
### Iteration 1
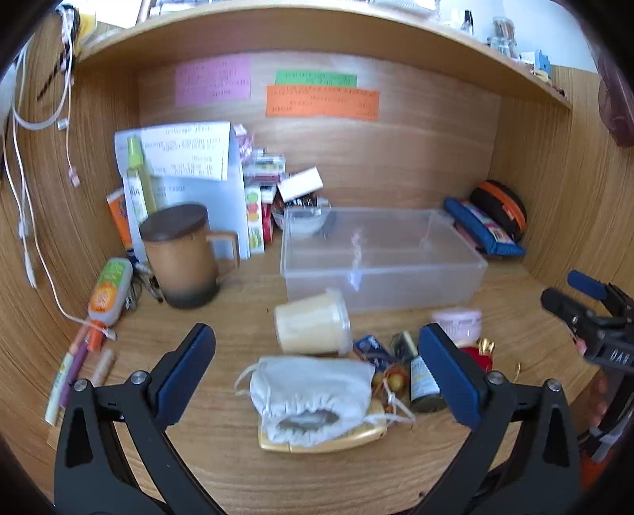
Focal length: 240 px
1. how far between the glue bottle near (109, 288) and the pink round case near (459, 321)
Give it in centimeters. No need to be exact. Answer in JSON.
{"estimate_cm": 43}
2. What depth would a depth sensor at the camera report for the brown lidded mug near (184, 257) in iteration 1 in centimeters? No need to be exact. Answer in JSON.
{"estimate_cm": 24}
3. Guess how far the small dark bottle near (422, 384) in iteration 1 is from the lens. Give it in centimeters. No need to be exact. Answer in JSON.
{"estimate_cm": 18}

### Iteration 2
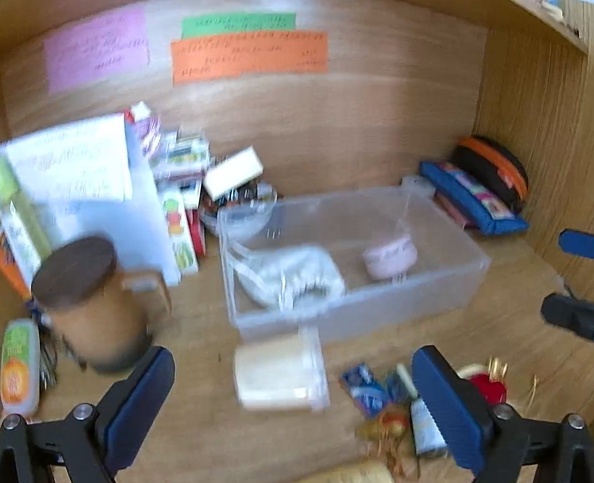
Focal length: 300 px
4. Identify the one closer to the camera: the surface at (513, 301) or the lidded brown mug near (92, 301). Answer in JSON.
{"estimate": "lidded brown mug near (92, 301)"}
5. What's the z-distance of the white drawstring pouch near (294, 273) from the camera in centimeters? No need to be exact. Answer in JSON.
{"estimate_cm": 28}
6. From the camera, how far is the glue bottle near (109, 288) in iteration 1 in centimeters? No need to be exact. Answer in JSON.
{"estimate_cm": 24}
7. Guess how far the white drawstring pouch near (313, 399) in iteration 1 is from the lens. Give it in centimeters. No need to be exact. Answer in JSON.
{"estimate_cm": 15}
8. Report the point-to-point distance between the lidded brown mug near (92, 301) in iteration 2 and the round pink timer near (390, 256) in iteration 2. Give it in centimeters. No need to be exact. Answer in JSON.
{"estimate_cm": 27}
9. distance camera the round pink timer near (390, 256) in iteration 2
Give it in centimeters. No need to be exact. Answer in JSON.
{"estimate_cm": 29}
